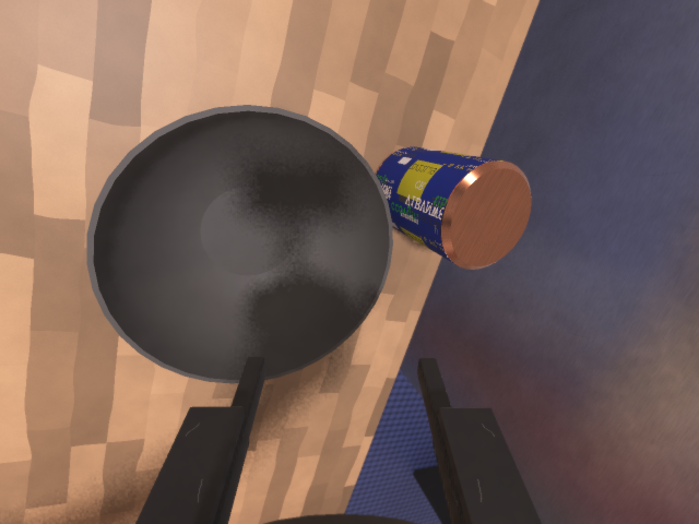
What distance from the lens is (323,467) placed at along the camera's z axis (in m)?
0.421

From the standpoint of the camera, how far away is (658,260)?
450mm

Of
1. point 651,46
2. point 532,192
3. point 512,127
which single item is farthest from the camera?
point 512,127

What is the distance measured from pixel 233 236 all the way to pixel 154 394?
0.160 metres

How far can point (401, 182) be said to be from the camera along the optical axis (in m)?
0.259

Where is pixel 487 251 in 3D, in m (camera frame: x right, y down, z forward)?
(0.094, -0.007, 0.233)

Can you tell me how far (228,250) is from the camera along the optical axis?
27.3 cm

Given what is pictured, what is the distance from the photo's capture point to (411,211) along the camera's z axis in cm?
24.5

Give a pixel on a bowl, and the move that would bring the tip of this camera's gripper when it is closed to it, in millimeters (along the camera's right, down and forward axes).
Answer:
[239,242], offset (-85, -57, 135)

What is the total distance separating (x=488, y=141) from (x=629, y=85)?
0.256 metres

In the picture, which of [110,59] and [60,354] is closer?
[110,59]

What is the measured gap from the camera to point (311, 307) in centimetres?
29.1

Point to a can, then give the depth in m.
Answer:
(457,203), 0.208 m

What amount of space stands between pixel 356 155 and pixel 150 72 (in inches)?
5.55

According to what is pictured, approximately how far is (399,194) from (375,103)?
0.082 meters

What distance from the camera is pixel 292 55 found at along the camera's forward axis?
0.794 ft

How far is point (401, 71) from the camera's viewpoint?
276 mm

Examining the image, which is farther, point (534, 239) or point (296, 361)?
point (534, 239)

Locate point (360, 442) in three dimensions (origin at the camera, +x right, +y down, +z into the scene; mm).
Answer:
(14, 227, 430)
